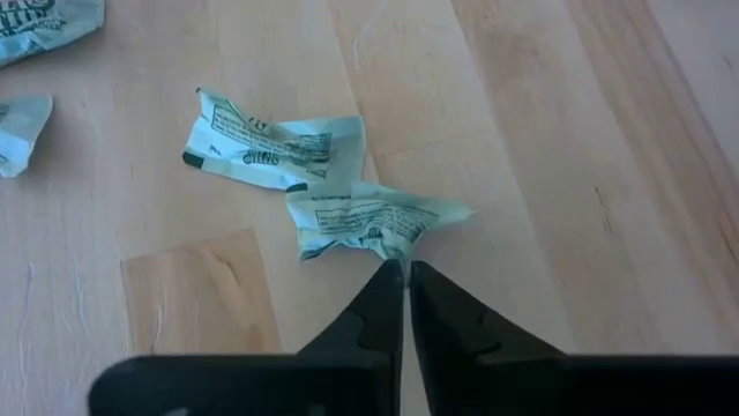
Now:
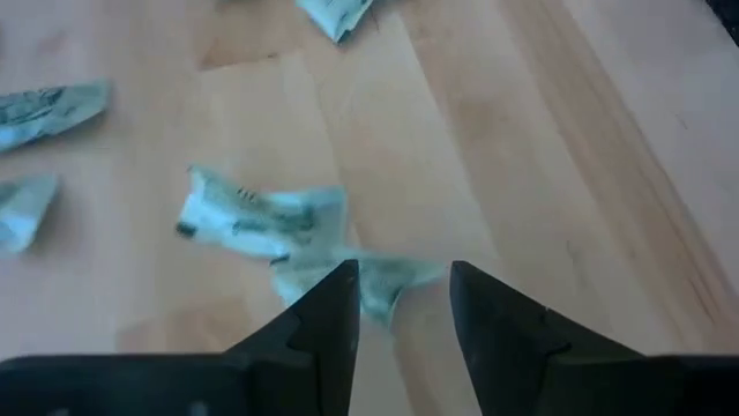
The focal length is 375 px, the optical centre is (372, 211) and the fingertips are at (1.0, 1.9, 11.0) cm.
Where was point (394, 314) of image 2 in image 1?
[415, 251]
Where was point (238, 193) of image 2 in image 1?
[249, 121]
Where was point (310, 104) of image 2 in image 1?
[325, 30]
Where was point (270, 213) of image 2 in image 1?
[284, 143]
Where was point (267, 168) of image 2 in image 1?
[278, 96]
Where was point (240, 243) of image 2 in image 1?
[251, 174]
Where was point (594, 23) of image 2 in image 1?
out of view
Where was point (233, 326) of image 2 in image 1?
[246, 258]
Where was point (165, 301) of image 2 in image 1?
[173, 231]
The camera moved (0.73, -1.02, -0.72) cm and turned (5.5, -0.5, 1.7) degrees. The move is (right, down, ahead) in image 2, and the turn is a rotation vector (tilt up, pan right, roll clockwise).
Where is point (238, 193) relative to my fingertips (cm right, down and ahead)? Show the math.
Match in image 1: (249, 121)
Lens distortion: small
With the camera's turn undone = (249, 121) rotated by (-5.5, 0.5, -1.7) degrees = (253, 162)
Disparity in y = 162 − 193 = -31 px
Pixels from centre = 162 − 211 = -49 px
Depth = (focal length × move down − pixels from centre × move ahead) / disparity = (375 × (-1.02) − (-49) × (-0.72)) / (-31) = (-382.5 − 35.28) / (-31) = -417.78 / (-31) = 13.5 cm
Right of the camera = (x − centre x) × depth / focal length = (238 − 372) × 13.5 / 375 = -4.8 cm
Down from the camera = (y − centre y) × depth / focal length = (193 − 211) × 13.5 / 375 = -0.6 cm
From the fingertips = (right, down, depth) − fingertips = (-4.8, -0.6, 13.5) − (1.0, 1.9, 11.0) = (-5.8, -2.5, 2.5) cm
If I closed now, would that point be between the fingertips? no
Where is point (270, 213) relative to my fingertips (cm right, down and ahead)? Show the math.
Match in image 1: (284, 143)
Lens distortion: small
With the camera's turn undone = (284, 143) rotated by (-5.5, 0.5, -1.7) degrees = (287, 182)
Disparity in y = 182 − 213 = -31 px
Pixels from centre = 182 − 211 = -29 px
Depth = (focal length × move down − pixels from centre × move ahead) / disparity = (375 × (-1.02) − (-29) × (-0.72)) / (-31) = (-382.5 − 20.88) / (-31) = -403.38 / (-31) = 13.0 cm
Right of the camera = (x − centre x) × depth / focal length = (270 − 372) × 13.0 / 375 = -3.5 cm
Down from the camera = (y − centre y) × depth / focal length = (213 − 211) × 13.0 / 375 = 0.1 cm
From the fingertips = (right, down, depth) − fingertips = (-3.5, 0.1, 13.0) − (1.0, 1.9, 11.0) = (-4.5, -1.8, 2.0) cm
If I closed now, would that point be between the fingertips? no
